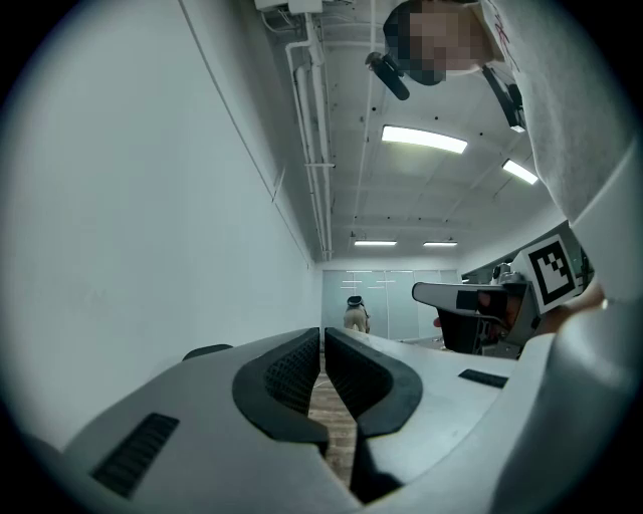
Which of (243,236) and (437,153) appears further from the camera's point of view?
(437,153)

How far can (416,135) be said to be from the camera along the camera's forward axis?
1.200 metres

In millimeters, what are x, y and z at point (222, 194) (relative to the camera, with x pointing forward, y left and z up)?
(786, 583, 377)

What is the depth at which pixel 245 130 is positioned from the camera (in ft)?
2.900

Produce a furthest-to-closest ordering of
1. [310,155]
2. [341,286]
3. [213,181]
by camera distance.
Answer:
[341,286], [310,155], [213,181]

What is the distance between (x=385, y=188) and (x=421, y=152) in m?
1.041

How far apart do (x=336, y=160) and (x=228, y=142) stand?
2.221 m

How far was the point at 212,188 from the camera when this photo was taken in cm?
69.9

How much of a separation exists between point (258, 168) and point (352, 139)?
180.8cm

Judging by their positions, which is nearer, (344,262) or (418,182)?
(418,182)

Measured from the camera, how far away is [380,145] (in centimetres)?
211.4

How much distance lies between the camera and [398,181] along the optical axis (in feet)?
9.229

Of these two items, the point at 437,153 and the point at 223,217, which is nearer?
the point at 223,217

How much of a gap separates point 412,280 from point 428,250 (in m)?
1.312

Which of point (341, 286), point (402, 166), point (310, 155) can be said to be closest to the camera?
point (310, 155)

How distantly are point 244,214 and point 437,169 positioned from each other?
11.391ft

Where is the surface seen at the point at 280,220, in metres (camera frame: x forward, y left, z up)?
(1.801, 0.475, 0.446)

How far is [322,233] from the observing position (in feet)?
10.542

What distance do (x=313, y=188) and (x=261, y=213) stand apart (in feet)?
3.436

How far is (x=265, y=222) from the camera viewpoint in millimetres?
1396

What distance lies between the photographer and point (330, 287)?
458.6cm

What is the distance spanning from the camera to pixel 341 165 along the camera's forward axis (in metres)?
2.599

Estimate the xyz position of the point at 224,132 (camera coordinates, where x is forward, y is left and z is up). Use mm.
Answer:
(686, 585, 771)
